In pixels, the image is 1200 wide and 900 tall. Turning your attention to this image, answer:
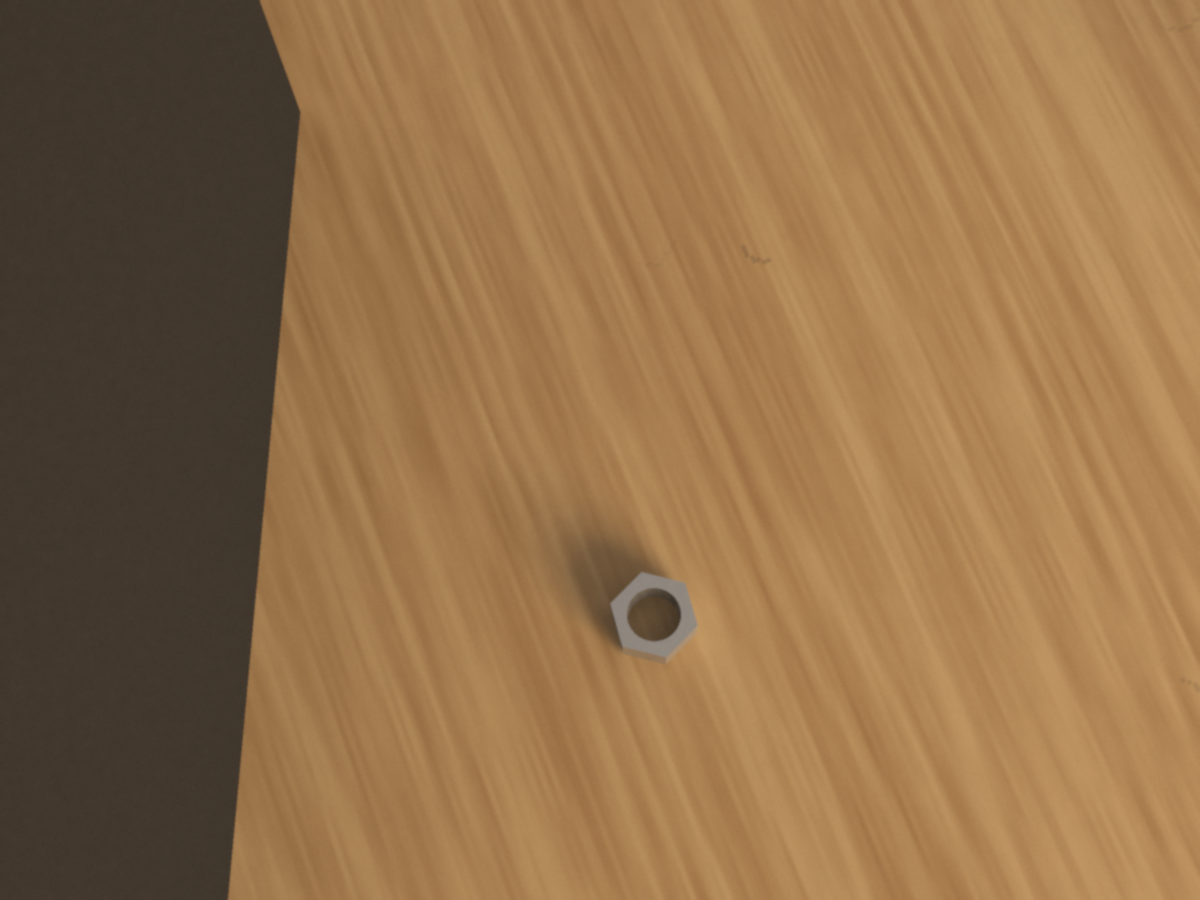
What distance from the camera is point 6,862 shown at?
207mm

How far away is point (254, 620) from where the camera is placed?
332 mm

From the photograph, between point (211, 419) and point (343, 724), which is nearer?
point (211, 419)

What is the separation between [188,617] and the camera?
11.21 inches

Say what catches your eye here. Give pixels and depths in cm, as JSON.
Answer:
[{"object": "nut", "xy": [653, 589], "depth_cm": 32.6}]

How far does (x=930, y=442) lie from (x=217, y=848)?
0.136m

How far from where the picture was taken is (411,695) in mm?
328

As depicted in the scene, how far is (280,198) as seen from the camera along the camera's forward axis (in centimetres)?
34.2

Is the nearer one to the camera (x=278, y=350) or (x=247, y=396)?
(x=247, y=396)

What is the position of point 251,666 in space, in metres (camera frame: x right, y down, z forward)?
(-0.058, 0.036, 0.330)

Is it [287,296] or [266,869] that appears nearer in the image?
[266,869]

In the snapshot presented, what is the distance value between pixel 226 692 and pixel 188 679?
0.027 metres

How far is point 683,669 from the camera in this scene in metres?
0.328

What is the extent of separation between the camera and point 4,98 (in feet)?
0.650

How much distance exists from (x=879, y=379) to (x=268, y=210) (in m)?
0.108

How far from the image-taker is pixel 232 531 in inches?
12.31

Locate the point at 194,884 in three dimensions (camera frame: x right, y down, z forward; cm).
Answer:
(-6.0, 6.5, 29.5)

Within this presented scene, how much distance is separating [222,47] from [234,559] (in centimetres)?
8.0
